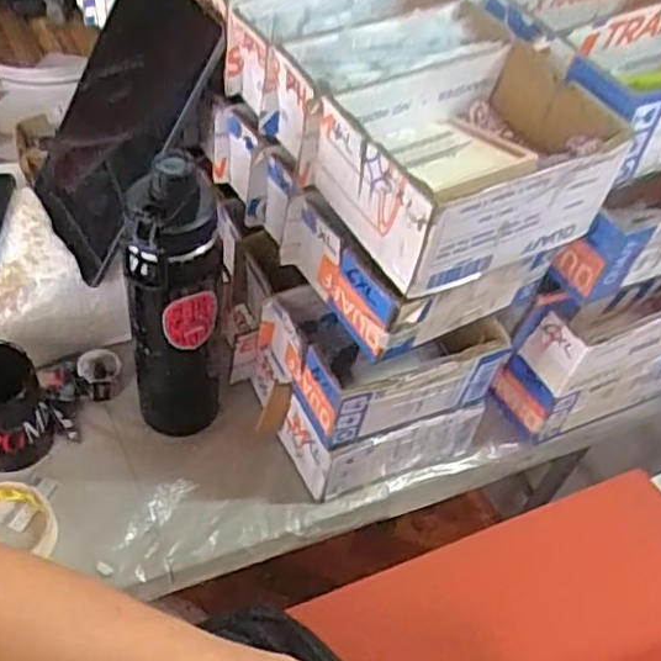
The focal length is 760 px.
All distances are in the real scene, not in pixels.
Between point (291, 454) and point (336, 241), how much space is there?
9.54 inches

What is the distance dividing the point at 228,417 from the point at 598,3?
47.9cm

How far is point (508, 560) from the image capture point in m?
0.521

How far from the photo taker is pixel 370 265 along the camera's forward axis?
57.3 cm

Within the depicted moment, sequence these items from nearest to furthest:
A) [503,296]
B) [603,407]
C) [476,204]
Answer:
[476,204]
[503,296]
[603,407]

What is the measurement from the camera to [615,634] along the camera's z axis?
502 mm

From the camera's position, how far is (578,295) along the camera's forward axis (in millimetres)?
667

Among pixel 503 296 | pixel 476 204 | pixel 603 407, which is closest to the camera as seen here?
pixel 476 204

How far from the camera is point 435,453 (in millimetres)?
744

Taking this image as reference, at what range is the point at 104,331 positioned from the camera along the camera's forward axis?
790 mm

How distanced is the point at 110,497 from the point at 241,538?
5.16 inches

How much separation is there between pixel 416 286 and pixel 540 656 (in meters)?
0.251

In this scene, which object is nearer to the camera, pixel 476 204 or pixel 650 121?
pixel 476 204

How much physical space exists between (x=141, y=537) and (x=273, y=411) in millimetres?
173

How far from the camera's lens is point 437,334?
0.628 meters

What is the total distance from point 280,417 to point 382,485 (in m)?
0.116

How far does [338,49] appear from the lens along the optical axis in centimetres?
61.6

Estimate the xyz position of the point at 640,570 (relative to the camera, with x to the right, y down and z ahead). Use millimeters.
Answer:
(206, 165, 539)

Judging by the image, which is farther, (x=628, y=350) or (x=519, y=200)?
(x=628, y=350)

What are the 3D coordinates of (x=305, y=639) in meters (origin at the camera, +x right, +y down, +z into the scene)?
(-0.016, 0.201, 0.477)

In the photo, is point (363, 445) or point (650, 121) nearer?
point (650, 121)

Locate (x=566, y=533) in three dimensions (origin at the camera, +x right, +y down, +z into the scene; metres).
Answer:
(0.160, 0.143, 0.545)

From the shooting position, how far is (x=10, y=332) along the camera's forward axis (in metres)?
0.717
